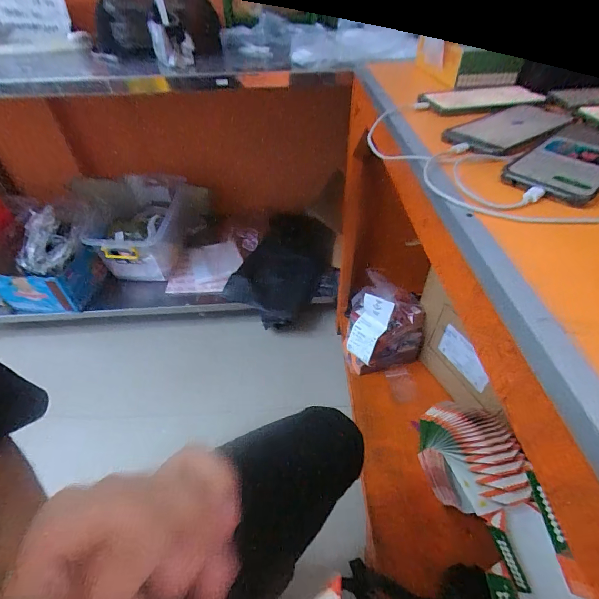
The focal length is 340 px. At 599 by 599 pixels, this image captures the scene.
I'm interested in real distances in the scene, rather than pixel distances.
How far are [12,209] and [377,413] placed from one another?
4.612 ft

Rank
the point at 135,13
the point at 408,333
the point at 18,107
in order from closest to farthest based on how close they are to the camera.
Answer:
the point at 135,13 → the point at 408,333 → the point at 18,107

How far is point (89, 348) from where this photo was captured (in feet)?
4.38

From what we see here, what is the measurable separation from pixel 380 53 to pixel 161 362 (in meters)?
1.24

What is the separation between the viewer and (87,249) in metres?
1.12

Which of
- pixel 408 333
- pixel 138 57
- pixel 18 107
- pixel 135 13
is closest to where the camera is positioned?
pixel 135 13

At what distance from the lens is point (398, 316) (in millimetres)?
885

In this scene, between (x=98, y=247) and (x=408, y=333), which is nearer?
(x=408, y=333)

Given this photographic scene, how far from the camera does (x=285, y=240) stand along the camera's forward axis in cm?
136.9

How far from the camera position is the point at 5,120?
1129 mm

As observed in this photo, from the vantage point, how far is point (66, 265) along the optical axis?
1113mm

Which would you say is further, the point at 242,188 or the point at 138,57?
the point at 242,188

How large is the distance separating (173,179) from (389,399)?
1.11m

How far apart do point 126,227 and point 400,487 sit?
1.22 m

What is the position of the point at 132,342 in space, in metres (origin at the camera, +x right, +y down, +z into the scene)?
(-0.665, 0.173, 1.356)

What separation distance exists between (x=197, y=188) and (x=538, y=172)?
124.1cm

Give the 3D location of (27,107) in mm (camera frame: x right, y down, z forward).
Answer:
(-879, -621, 1100)

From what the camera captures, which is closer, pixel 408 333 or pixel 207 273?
pixel 408 333

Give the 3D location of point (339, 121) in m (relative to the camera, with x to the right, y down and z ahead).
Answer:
(0.105, -0.469, 0.900)

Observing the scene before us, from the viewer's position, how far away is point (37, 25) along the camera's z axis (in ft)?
2.86

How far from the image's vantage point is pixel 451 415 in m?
0.67

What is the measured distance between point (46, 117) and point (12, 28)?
260 mm

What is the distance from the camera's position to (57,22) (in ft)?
2.78
